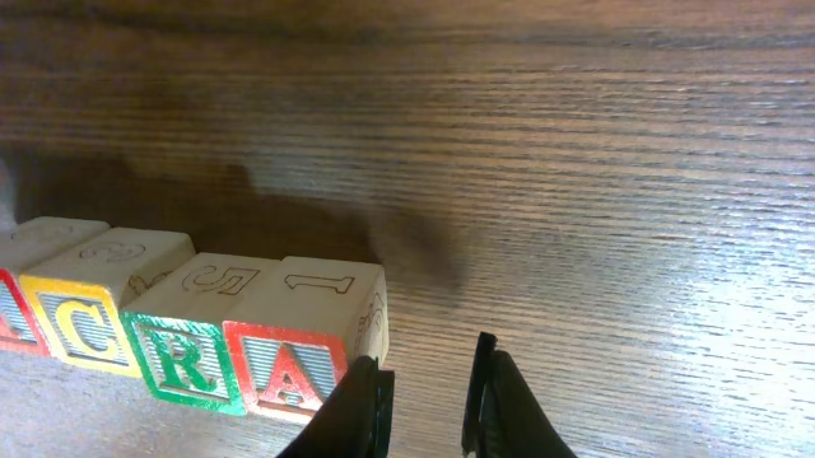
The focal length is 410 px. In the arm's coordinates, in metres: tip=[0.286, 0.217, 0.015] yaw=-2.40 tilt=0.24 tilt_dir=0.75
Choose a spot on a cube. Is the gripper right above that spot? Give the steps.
Cube: pixel (83, 284)
Spot straight below the gripper: (424, 315)
Error right in the picture ≈ -0.080 m
Error up in the picture ≈ 0.016 m
Picture right, in the arm's axes = (cos(yaw), sin(yaw)) = (cos(-2.40), sin(-2.40)) = (-0.737, -0.675)
Picture up, in the arm's axes = (-sin(yaw), cos(yaw)) = (0.675, -0.737)
Move = error right · picture right + error up · picture up = -0.080 · (-0.737, -0.675) + 0.016 · (0.675, -0.737) = (0.070, 0.042) m
Target = tip + move = (0.286, 0.217) + (0.070, 0.042) = (0.356, 0.259) m
Distance to move = √(0.070² + 0.042²) = 0.082 m
Lined up (within 0.02 m)? 0.082 ≥ 0.02, so no
